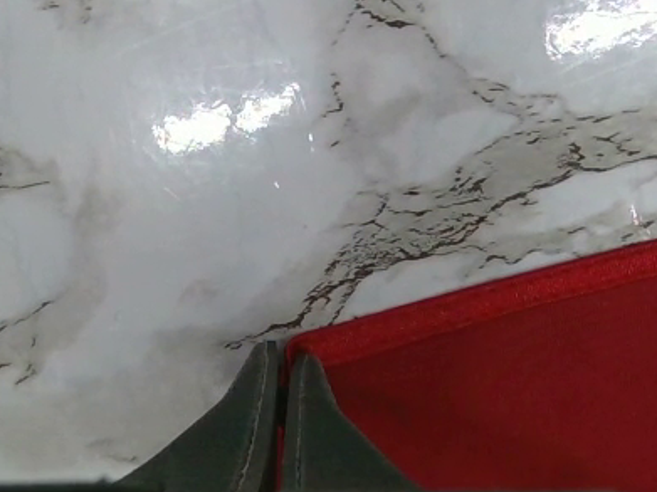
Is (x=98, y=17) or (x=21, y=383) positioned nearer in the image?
(x=98, y=17)

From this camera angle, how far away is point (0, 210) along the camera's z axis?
5.62 inches

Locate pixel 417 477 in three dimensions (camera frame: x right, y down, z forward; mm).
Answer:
(22, 56, 156)

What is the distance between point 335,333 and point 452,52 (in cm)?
6.4

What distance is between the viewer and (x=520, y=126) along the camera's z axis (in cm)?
13.5

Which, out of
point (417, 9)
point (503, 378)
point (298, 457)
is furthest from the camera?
point (503, 378)

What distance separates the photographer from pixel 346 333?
0.148 m

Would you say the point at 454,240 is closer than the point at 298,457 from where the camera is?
No

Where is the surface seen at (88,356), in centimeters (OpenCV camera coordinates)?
(-5.6, 2.6, 15.2)

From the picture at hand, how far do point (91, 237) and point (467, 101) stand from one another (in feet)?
0.279

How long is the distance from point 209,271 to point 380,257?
0.038 m

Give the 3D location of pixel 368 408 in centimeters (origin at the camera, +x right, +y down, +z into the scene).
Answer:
(0.9, 3.8, 15.3)

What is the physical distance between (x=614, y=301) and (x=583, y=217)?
0.021 m

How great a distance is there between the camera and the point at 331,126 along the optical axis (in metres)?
0.136

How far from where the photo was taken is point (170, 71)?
0.440ft

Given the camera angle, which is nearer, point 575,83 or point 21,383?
point 575,83

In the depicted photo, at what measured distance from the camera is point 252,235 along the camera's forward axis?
0.143m

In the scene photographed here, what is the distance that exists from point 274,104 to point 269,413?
6.4 centimetres

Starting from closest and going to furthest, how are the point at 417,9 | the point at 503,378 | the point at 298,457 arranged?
the point at 298,457 → the point at 417,9 → the point at 503,378

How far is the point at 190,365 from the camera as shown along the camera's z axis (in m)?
0.152

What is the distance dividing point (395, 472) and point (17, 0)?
0.379 ft

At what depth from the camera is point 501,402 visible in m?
0.151

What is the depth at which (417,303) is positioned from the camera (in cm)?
14.6
